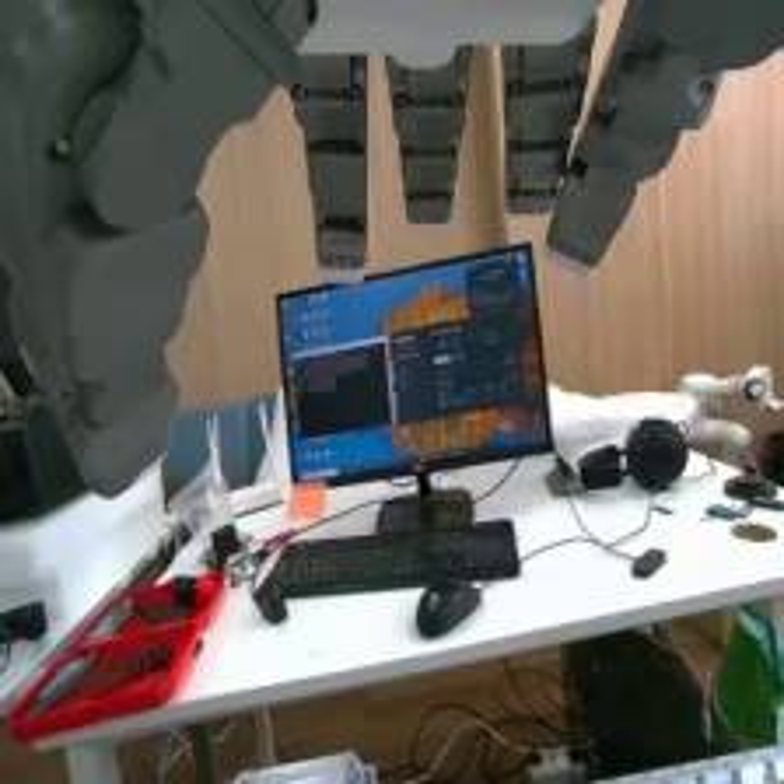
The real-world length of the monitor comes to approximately 21.4 in.
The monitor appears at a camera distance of 39.2 in.
